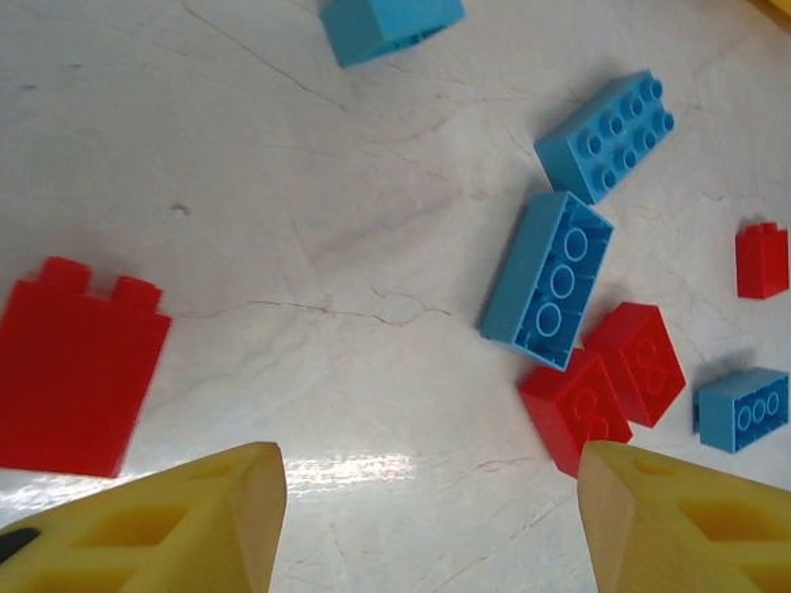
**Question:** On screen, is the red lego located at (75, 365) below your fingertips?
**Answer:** No.

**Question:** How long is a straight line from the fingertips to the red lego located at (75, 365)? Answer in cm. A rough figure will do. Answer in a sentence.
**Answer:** From the fingertips, the distance to the red lego located at (75, 365) comes to 8 centimetres.

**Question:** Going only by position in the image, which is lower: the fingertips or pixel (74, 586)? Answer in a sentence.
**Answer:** Pixel (74, 586) is lower in the image.

